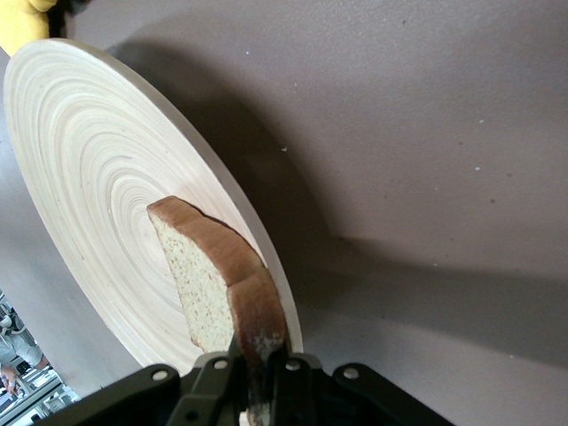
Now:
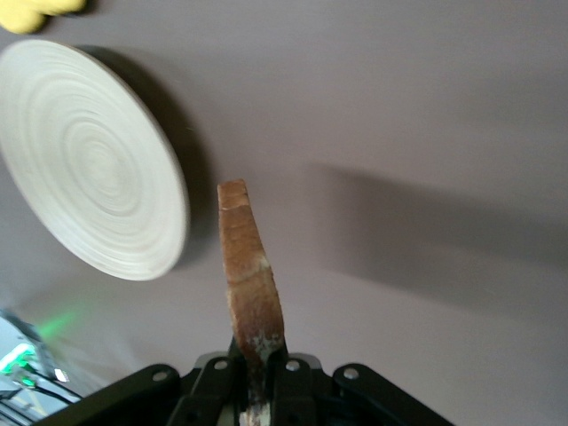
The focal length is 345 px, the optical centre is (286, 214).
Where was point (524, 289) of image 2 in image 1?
out of view
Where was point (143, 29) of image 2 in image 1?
out of view
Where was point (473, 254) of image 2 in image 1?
out of view
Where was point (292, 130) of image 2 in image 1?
out of view
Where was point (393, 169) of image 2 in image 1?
out of view
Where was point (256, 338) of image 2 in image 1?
moved
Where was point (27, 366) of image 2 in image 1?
out of view
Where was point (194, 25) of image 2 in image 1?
out of view
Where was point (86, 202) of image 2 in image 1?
[151, 295]
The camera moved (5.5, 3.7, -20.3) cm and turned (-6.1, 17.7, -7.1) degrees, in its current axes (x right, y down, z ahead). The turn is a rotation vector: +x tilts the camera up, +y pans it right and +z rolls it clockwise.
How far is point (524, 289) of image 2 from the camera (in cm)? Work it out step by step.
In image 1: out of view, so can't triangulate
Depth by eye ≈ 29.8 cm
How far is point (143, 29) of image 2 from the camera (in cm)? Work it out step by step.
In image 1: out of view, so can't triangulate
Depth by eye ≈ 33.6 cm
